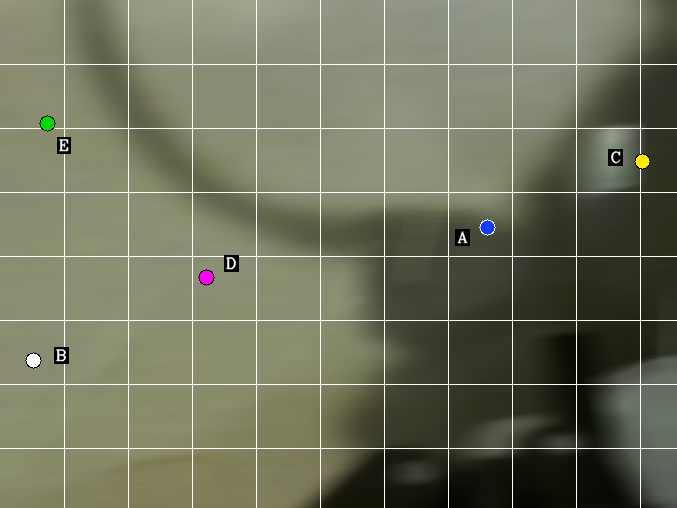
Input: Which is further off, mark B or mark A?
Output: mark B
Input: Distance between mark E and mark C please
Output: 0.11 metres
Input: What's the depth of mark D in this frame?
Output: 0.21 metres
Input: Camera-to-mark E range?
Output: 0.20 metres
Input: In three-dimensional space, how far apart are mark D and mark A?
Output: 0.06 metres
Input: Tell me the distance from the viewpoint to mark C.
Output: 0.18 metres
